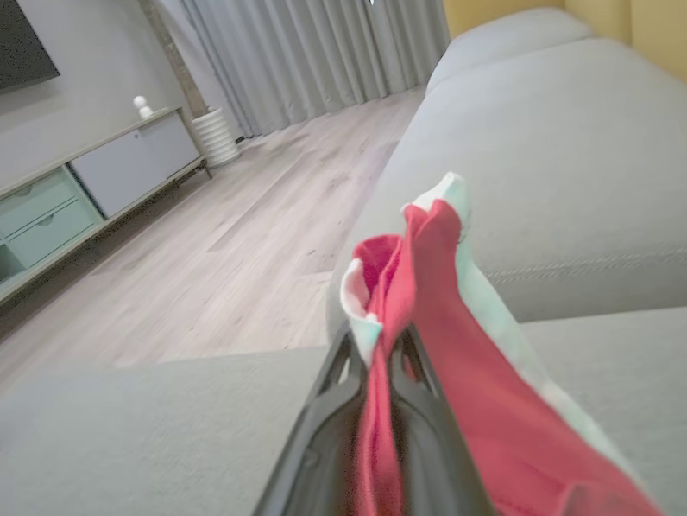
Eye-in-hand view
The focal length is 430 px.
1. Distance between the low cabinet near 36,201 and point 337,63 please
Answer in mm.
2369
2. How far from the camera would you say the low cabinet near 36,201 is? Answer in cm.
198.8
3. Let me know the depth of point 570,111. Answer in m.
0.671
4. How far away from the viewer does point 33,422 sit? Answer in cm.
43.0
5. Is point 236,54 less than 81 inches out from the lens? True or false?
false
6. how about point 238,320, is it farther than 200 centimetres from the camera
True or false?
false
